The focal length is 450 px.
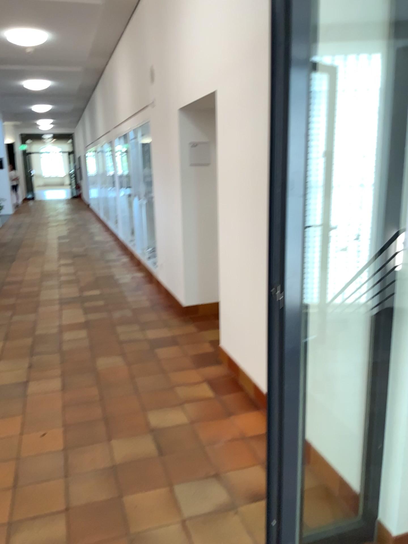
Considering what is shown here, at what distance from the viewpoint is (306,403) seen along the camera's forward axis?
237cm

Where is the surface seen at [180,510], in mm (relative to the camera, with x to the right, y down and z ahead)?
(-107, 1158, 2145)

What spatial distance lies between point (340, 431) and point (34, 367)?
8.62ft

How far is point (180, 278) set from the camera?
187 inches

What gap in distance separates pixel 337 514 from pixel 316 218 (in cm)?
136

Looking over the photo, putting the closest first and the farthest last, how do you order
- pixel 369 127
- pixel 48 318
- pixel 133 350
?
pixel 369 127, pixel 133 350, pixel 48 318

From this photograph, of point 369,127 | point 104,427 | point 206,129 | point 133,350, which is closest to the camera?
point 369,127

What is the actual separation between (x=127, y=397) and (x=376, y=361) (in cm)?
202

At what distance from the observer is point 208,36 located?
3281mm

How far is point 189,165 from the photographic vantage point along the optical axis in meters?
4.56

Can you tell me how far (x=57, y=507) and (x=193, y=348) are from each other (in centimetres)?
204

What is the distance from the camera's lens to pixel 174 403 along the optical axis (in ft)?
10.2

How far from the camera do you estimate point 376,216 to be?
170cm

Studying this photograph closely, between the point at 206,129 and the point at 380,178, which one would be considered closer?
the point at 380,178

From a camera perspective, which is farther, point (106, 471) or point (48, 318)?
point (48, 318)

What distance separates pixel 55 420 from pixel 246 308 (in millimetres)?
1445

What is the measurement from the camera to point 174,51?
4109 millimetres

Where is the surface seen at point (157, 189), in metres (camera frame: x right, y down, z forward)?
(-0.49, -0.83, 4.88)

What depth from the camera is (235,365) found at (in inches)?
134

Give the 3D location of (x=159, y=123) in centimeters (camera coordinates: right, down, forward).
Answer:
(-45, -147, 467)

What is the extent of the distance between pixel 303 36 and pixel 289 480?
1450 mm

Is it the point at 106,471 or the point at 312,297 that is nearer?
the point at 312,297

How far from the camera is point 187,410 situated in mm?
3027
